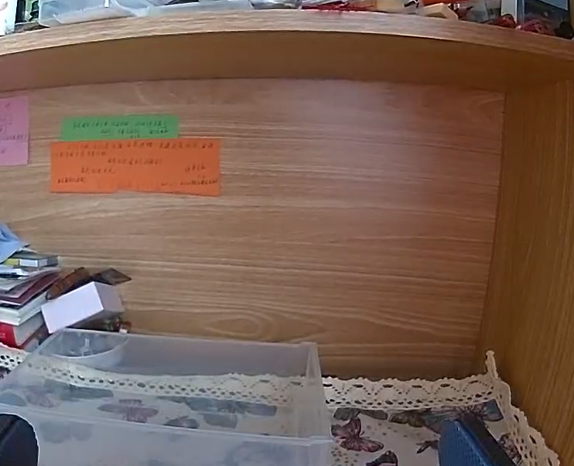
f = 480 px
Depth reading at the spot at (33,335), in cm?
46.5 cm
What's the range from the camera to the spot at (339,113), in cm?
50.3 cm
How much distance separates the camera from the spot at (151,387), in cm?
46.1 cm
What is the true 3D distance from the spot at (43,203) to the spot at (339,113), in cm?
36.3 cm
